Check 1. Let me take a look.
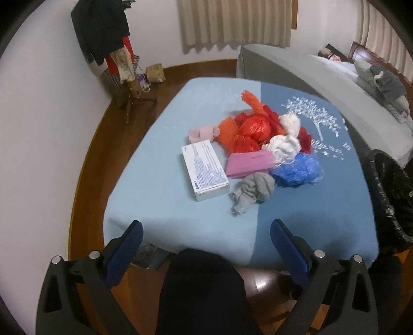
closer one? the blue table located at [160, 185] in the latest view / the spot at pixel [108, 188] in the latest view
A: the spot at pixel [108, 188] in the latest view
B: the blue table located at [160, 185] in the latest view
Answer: B: the blue table located at [160, 185] in the latest view
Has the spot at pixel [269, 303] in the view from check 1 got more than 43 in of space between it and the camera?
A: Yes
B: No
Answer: B: No
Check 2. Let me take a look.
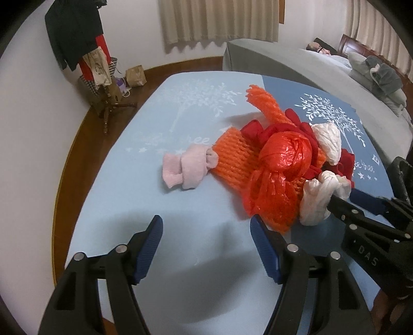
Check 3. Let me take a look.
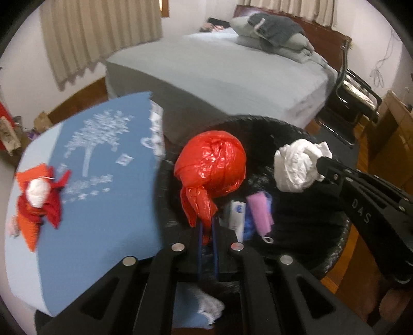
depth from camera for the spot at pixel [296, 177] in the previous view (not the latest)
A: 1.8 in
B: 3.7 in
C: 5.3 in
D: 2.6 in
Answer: C: 5.3 in
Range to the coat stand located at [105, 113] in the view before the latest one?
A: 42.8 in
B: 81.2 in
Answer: A: 42.8 in
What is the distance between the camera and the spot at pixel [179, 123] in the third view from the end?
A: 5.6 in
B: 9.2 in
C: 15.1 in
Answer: C: 15.1 in
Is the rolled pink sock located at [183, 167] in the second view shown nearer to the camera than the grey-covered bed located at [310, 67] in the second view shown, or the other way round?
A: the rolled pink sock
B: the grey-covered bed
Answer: A: the rolled pink sock
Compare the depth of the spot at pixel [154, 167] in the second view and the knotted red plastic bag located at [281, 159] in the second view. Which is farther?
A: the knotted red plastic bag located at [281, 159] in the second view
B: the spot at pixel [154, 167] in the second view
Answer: B: the spot at pixel [154, 167] in the second view
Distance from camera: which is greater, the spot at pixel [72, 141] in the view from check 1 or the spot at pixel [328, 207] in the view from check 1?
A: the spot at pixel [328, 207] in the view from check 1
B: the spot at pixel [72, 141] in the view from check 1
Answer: B: the spot at pixel [72, 141] in the view from check 1
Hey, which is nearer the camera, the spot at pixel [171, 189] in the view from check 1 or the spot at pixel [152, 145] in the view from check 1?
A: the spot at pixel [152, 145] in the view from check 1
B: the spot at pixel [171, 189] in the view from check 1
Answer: B: the spot at pixel [171, 189] in the view from check 1
